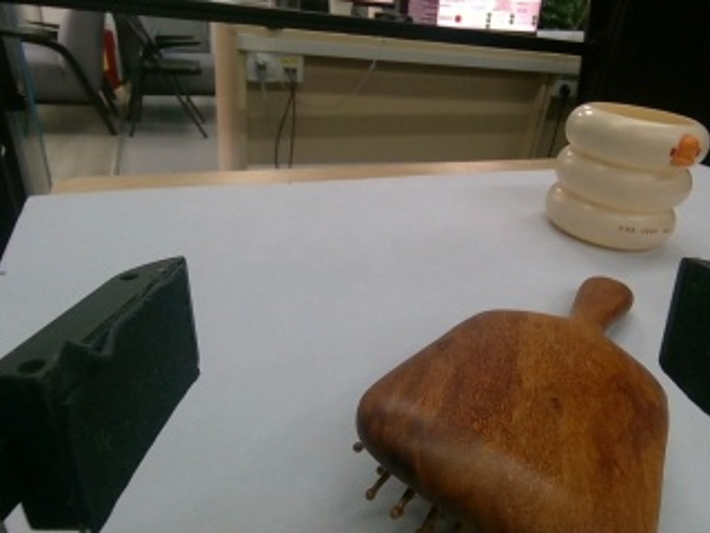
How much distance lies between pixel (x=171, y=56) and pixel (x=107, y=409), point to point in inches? 142.3 in
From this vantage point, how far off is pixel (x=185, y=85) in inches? 128.9 in
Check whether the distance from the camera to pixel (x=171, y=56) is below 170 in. yes
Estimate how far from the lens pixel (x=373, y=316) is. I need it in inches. 10.5 in
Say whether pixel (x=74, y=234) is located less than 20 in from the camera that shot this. yes
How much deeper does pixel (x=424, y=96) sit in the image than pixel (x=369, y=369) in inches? 59.7 in
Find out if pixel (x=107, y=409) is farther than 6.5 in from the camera no
